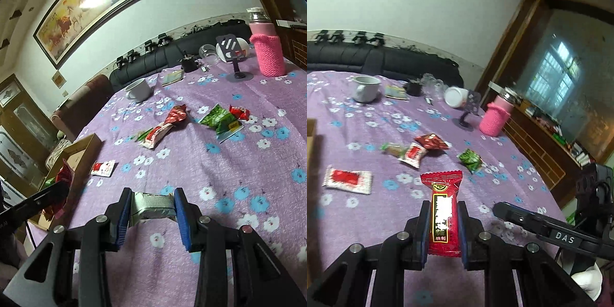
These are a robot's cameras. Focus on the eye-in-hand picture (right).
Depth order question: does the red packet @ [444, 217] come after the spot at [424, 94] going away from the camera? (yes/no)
No
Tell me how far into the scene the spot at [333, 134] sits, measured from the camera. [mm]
235 mm
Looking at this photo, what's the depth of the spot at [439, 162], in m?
0.322 m
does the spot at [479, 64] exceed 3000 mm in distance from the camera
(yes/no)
No
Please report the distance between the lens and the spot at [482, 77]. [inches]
64.2 in
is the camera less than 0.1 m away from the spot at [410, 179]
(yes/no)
No
